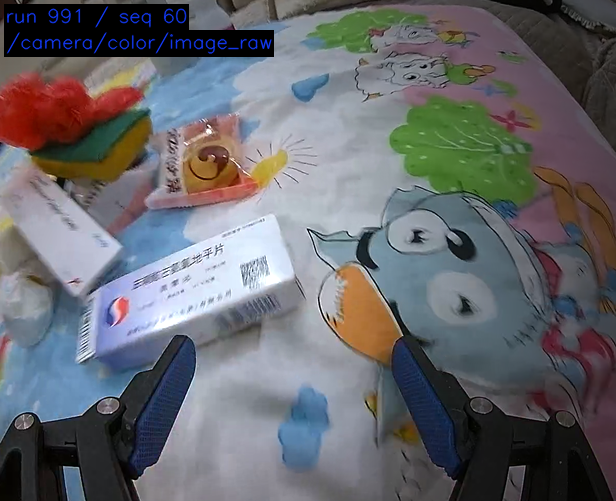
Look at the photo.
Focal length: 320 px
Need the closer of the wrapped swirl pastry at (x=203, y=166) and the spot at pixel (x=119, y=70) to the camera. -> wrapped swirl pastry at (x=203, y=166)
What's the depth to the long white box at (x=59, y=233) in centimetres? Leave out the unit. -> 16
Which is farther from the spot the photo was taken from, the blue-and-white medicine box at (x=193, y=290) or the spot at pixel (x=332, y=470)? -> blue-and-white medicine box at (x=193, y=290)
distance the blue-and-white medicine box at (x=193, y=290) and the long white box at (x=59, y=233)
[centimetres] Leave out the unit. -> 11
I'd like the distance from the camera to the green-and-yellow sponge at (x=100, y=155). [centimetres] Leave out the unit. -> 17
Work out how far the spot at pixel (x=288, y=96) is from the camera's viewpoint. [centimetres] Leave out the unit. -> 24
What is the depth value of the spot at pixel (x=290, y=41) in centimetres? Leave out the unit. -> 33
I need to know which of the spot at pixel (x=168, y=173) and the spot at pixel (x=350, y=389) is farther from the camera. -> spot at pixel (x=168, y=173)
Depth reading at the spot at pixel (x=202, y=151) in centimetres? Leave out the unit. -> 19
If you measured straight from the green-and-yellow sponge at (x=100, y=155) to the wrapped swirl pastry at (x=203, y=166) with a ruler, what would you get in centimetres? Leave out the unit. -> 7
